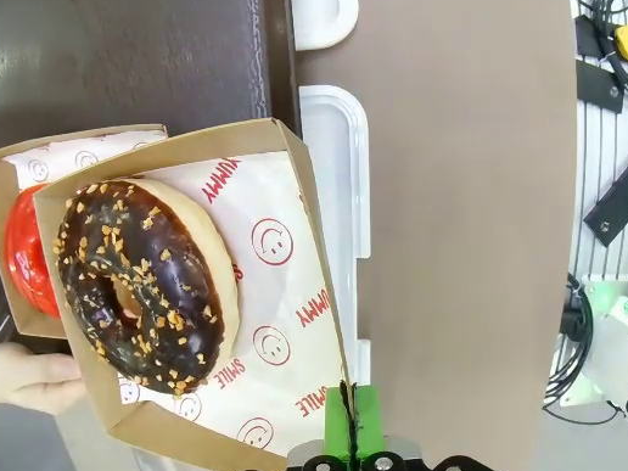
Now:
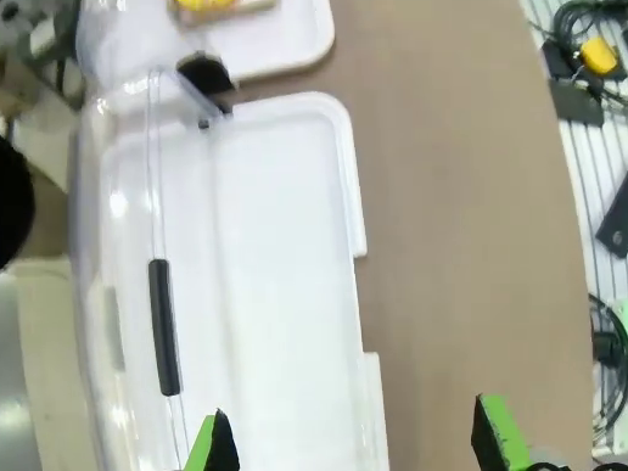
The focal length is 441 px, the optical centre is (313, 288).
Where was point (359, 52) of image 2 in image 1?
[384, 32]
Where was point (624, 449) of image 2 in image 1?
[570, 403]
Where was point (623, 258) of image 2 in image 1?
[606, 245]
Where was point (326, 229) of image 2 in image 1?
[334, 226]
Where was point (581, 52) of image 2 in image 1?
[614, 37]
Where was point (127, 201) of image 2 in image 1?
hidden
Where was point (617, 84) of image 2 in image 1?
out of view
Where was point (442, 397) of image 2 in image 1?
[421, 371]
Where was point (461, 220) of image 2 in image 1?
[462, 226]
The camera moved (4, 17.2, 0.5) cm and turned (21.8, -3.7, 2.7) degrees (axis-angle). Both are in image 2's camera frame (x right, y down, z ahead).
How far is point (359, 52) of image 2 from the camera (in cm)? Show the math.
Same point in image 1: (384, 32)
Lens distortion: too large to triangulate
Depth by eye ≈ 46.2 cm
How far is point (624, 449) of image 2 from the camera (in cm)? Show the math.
Same point in image 1: (570, 403)
Lens distortion: too large to triangulate
Depth by eye ≈ 52.5 cm
